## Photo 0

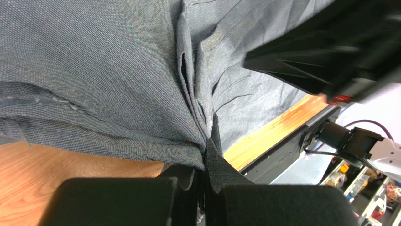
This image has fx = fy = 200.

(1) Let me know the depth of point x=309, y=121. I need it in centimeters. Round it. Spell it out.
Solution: fifty-one centimetres
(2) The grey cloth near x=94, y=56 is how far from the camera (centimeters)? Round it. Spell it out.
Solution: twelve centimetres
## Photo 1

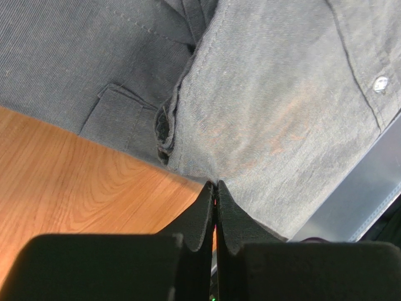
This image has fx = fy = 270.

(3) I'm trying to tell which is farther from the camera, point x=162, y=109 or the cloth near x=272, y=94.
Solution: the cloth near x=272, y=94
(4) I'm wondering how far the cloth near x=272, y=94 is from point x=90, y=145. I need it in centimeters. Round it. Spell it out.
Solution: twelve centimetres
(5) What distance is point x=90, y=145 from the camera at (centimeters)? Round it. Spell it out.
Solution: sixteen centimetres
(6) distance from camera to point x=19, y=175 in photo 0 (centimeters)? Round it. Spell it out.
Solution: fifteen centimetres
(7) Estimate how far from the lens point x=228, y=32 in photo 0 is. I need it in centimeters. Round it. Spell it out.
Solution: twenty centimetres
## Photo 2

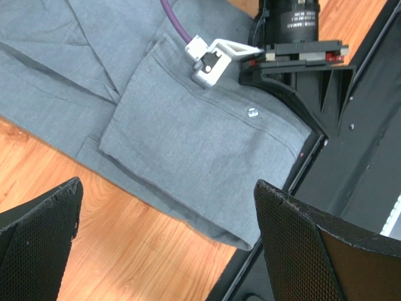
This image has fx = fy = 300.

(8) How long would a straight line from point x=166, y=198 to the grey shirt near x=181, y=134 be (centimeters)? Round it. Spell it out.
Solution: seven centimetres
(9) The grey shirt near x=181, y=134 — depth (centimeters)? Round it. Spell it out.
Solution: thirty-four centimetres
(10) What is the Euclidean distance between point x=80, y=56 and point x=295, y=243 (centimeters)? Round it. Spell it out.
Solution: thirty-three centimetres
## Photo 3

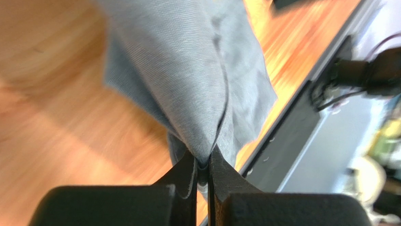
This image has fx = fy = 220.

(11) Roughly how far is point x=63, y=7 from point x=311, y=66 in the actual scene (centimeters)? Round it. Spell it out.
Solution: forty-one centimetres
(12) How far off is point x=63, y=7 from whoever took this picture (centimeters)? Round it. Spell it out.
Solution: seventeen centimetres
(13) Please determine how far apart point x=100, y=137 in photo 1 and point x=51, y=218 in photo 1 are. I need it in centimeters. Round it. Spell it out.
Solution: six centimetres
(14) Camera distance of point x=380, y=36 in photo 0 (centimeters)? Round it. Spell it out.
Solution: twelve centimetres
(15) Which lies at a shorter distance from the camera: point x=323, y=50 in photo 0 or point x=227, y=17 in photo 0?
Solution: point x=323, y=50 in photo 0
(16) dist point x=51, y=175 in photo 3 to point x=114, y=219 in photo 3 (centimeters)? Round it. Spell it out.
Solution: twenty centimetres
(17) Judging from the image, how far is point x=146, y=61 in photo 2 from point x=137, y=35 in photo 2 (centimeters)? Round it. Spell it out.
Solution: four centimetres
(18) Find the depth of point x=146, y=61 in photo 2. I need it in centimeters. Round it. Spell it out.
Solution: thirty-five centimetres
